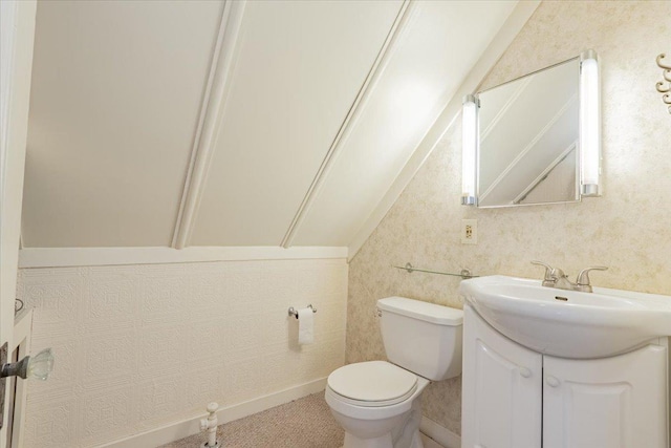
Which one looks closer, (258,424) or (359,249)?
(258,424)

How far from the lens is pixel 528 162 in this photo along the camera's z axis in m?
1.55

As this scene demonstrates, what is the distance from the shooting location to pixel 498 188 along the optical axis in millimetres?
1627

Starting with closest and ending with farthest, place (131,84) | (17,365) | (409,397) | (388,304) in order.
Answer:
(17,365)
(131,84)
(409,397)
(388,304)

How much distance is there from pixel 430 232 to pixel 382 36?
3.45 feet

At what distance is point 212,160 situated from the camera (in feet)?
5.02

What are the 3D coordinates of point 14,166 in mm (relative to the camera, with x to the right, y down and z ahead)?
(-538, -97, 555)

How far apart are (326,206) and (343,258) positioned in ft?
1.85

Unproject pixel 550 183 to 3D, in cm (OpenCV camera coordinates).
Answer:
(95, -18, 145)

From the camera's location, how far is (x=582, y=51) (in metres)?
1.38

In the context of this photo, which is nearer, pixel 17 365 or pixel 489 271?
pixel 17 365

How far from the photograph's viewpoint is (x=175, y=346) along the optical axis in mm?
1796

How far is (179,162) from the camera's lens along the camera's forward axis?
148cm

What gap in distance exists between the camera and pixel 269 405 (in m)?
2.12

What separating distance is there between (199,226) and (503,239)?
5.09 ft

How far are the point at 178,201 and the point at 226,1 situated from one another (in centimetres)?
91

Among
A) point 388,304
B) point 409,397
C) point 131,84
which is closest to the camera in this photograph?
point 131,84

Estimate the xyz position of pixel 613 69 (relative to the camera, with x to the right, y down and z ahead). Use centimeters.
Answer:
(110, -61, 131)

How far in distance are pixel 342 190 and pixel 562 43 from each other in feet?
4.15

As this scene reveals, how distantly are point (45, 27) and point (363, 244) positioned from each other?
6.29 feet

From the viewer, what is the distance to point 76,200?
1.43m

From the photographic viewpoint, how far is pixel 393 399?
4.69 ft
